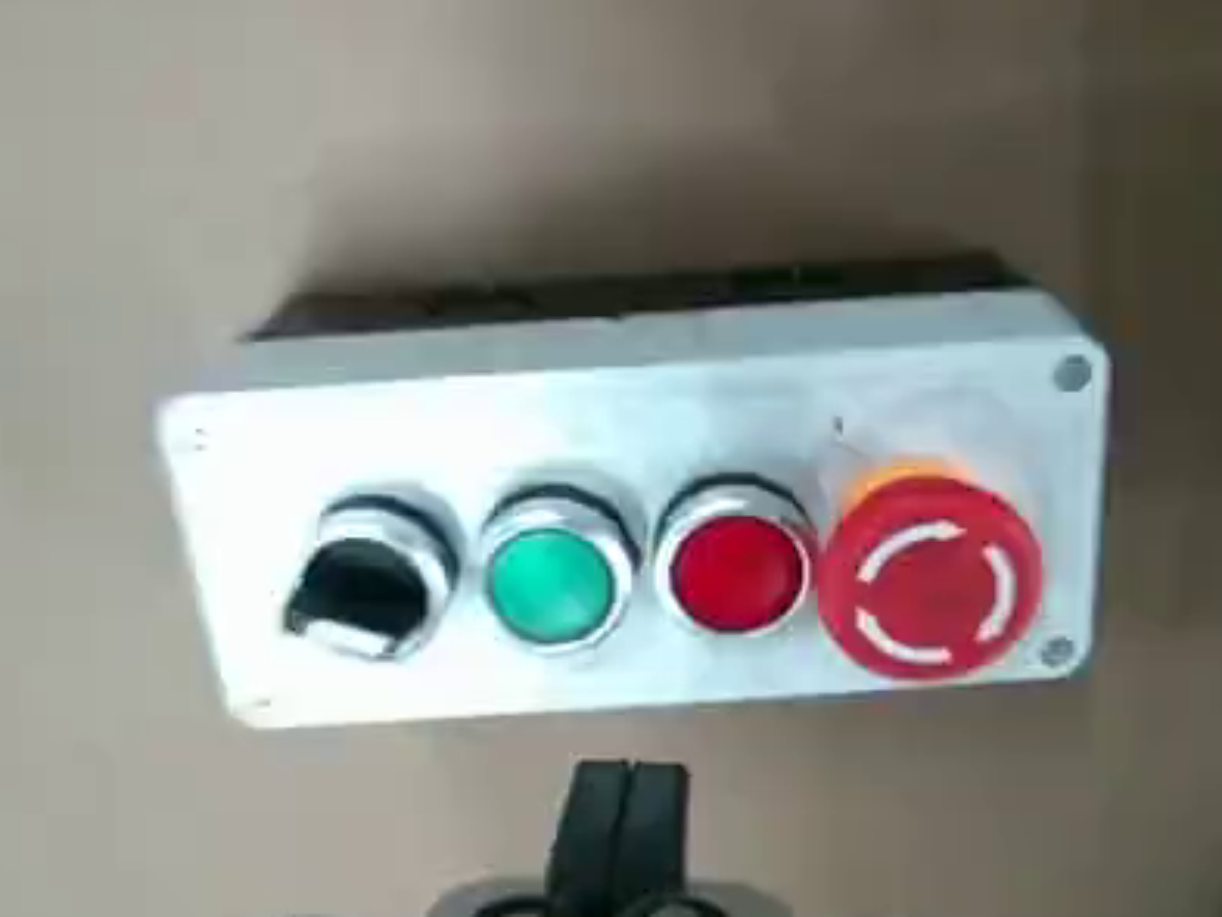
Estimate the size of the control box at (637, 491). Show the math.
Real span ≈ 16.9 cm
Edge pixels: (183, 519), (1102, 464)
Apparent span = √((1102 - 183)² + (519 - 464)²) = 921 px
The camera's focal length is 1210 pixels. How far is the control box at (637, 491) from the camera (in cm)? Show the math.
Depth = focal length · real span / apparent span = 1210 · 16.9 / 921 = 22.2 cm
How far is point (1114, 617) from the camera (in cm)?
30.7
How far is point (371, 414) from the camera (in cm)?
21.6
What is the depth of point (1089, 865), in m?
0.34
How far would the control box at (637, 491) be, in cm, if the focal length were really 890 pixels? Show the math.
Depth = focal length · real span / apparent span = 890 · 16.9 / 921 = 16.3 cm
